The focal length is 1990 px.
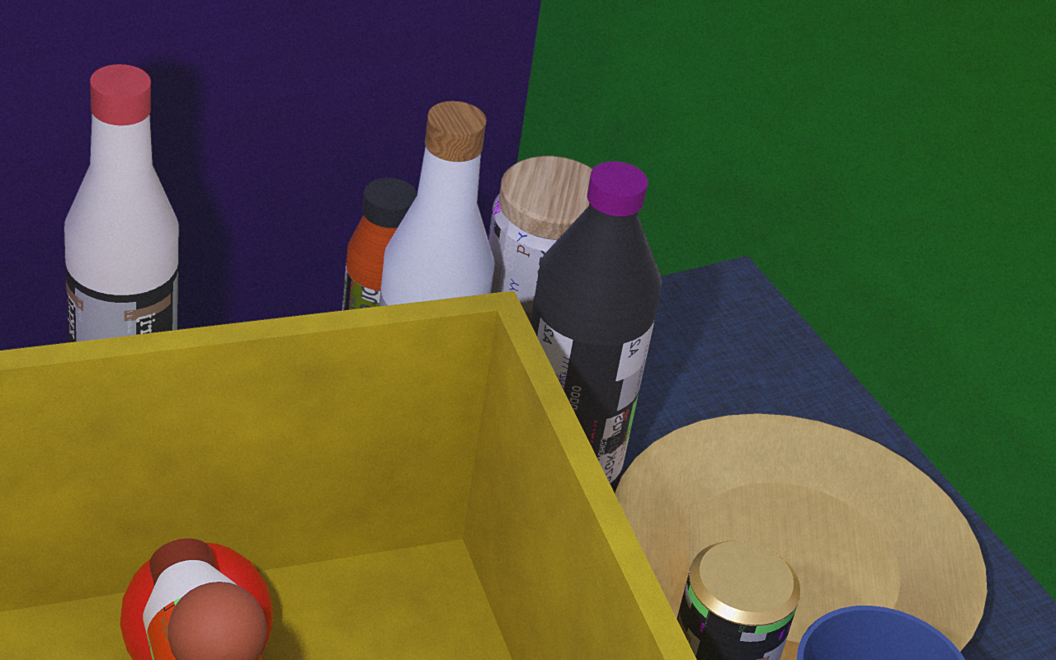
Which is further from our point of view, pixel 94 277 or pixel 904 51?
pixel 904 51

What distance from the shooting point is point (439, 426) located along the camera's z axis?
1042 mm

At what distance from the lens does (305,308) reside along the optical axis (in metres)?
1.649

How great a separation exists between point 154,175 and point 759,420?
393 mm

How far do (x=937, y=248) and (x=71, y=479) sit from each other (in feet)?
6.034

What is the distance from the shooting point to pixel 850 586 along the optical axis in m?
1.118

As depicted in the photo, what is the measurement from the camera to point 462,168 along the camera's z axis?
1.021 meters

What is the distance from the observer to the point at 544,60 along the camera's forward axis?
9.419ft

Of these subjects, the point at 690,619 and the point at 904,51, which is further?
the point at 904,51

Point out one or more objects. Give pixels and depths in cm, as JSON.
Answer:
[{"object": "bottle", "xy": [120, 221], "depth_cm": 103.4}]

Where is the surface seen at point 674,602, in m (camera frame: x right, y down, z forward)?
(0.080, 0.148, 1.080)

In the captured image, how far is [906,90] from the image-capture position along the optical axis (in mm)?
2933

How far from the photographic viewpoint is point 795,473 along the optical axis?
117.8cm

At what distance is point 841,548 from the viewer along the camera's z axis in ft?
3.739

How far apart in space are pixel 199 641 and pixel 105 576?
204 millimetres

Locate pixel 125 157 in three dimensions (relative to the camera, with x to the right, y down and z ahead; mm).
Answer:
(-206, -88, 1017)

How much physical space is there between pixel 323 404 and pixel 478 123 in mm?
164

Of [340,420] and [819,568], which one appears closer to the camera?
[340,420]
